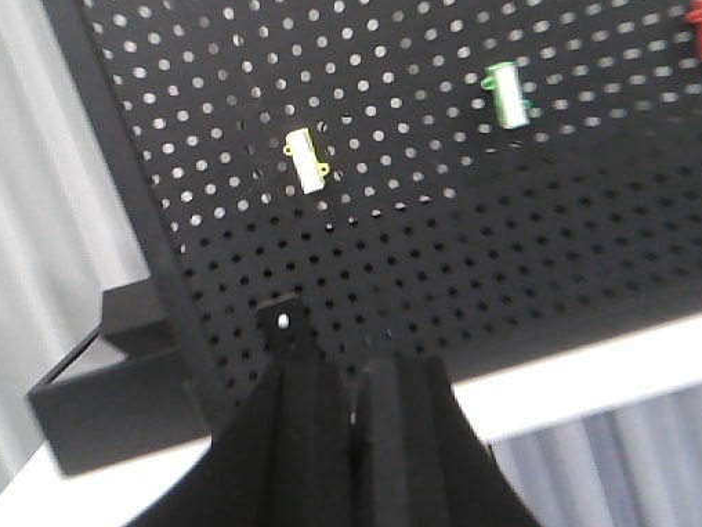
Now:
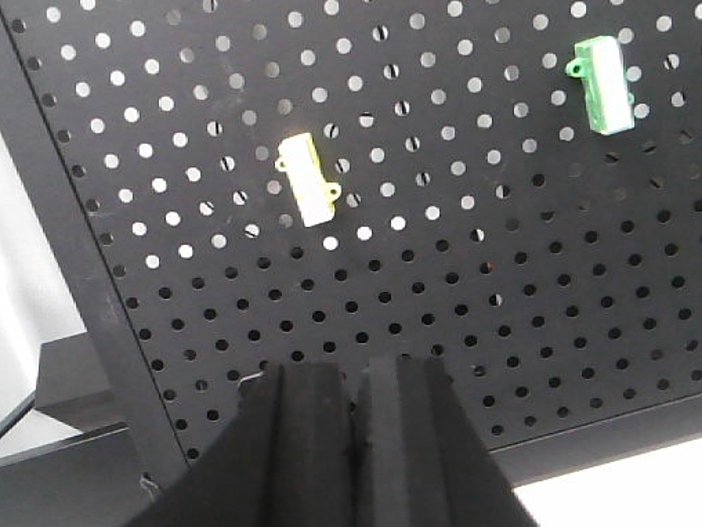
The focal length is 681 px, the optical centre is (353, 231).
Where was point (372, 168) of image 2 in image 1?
[350, 152]
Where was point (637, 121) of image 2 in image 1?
[532, 119]
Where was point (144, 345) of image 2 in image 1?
[189, 281]
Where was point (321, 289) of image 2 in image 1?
[315, 240]
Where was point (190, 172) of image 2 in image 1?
[223, 156]
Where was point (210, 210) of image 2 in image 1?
[237, 183]
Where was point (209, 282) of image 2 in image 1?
[235, 235]
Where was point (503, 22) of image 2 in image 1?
[439, 52]
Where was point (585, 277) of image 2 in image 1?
[501, 230]
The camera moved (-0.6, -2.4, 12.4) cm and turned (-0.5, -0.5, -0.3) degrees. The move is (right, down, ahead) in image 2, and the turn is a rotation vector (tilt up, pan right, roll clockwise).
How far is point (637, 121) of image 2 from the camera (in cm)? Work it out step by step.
Match in image 1: (532, 119)
Lens distortion: small
Corrected for the turn = (532, 119) rotated by (0.5, 0.5, 0.3) degrees = (539, 114)
Disparity in x = 539 - 637 = -98 px
Pixels from centre = 539 - 353 = 186 px
Depth = (focal length · move right - pixels from centre · move ahead) / disparity = (681 · (-0.6) - 186 · 12.4) / (-98) = (-408.6 - 2306.4) / (-98) = -2715 / (-98) = 27.7 cm
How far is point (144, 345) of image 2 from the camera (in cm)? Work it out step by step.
Match in image 1: (189, 281)
Lens distortion: small
Corrected for the turn = (189, 281) rotated by (0.5, 0.5, 0.3) degrees = (195, 274)
Disparity in y = 274 - 345 = -71 px
Pixels from centre = 274 - 231 = 43 px
Depth = (focal length · move down - pixels from centre · move ahead) / disparity = (681 · (-2.4) - 43 · 12.4) / (-71) = (-1634.4 - 533.2) / (-71) = -2167.6 / (-71) = 30.5 cm
